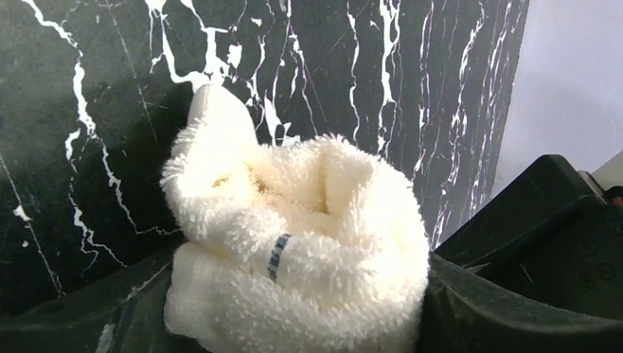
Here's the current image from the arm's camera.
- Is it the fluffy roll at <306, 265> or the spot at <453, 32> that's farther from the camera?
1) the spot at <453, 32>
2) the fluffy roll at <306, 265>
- 1
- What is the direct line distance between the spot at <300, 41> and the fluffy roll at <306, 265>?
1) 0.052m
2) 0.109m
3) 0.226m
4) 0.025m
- 2
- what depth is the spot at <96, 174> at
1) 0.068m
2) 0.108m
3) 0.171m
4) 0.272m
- 2
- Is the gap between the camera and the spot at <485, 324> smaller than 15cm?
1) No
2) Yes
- 2
